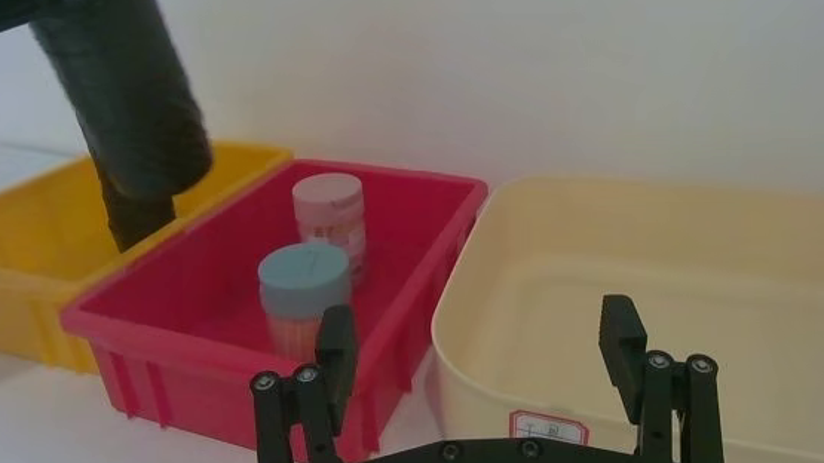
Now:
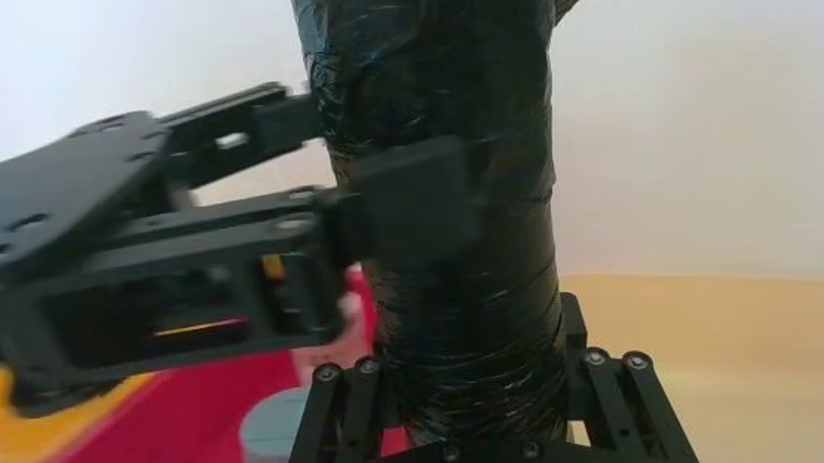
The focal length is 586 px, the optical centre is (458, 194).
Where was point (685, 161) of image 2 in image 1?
[662, 79]
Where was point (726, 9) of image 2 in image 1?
out of view
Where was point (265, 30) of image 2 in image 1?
out of view
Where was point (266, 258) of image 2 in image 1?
moved
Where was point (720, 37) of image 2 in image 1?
out of view
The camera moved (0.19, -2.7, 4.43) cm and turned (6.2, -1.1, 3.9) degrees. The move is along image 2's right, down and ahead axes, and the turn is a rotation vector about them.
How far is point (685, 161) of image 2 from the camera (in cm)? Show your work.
Match in image 1: (662, 79)
Lens distortion: small
Corrected for the turn = (662, 79) rotated by (-6.2, 1.1, -3.9) degrees = (665, 129)
Shift in y = 129 - 161 = -32 px
Pixels from centre = 129 - 194 = -65 px
Depth = (focal length * move down - pixels from centre * move ahead) / shift = (586 * (-2.7) - (-65) * 4.43) / (-32) = (-1582.2 - (-287.95)) / (-32) = -1294.25 / (-32) = 40.4 cm
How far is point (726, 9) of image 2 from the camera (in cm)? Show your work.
Match in image 1: out of view, so can't triangulate
Depth by eye: about 37.0 cm
